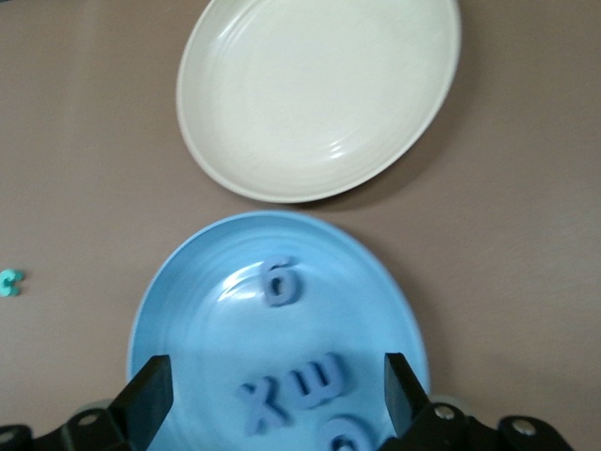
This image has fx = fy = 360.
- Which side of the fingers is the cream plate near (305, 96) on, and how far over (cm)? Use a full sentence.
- The left/right gap between the gripper fingers and the cream plate near (305, 96) measures 1.4 cm right.
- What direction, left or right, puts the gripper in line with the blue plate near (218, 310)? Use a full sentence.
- Aligning the TCP with the blue plate near (218, 310) requires a shift to the left.
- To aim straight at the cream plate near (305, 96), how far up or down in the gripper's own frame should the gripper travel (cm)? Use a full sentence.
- From the hand camera's perspective, the cream plate near (305, 96) is offset from the gripper centerline by 14.1 cm up.
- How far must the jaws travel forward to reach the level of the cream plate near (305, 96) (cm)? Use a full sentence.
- In the pointing direction, the distance still to close between the jaws and the cream plate near (305, 96) is 11.4 cm.
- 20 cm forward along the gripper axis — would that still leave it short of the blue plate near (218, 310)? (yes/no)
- No
